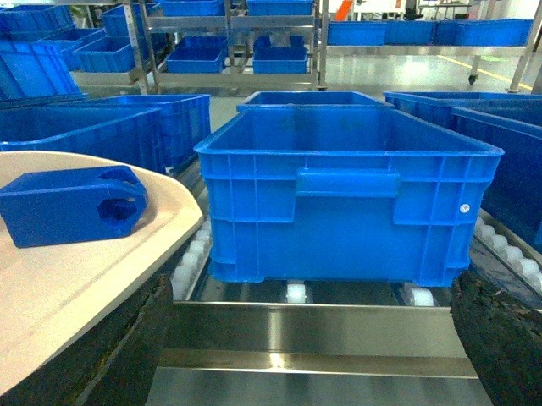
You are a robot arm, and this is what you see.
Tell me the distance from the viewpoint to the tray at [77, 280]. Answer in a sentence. It's roughly 219 millimeters from the lens.
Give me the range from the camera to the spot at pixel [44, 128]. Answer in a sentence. I'd say 816 millimeters.
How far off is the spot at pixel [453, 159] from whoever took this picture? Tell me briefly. Close to 343 millimeters.
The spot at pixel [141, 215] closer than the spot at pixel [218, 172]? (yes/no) yes
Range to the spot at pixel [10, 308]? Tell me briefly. Approximately 202 millimeters.
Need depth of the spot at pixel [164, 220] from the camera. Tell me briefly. 278 millimeters or so.
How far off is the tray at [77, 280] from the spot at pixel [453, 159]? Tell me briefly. 346 millimeters or so.
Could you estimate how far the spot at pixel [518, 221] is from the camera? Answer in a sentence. It's 539 millimeters away.
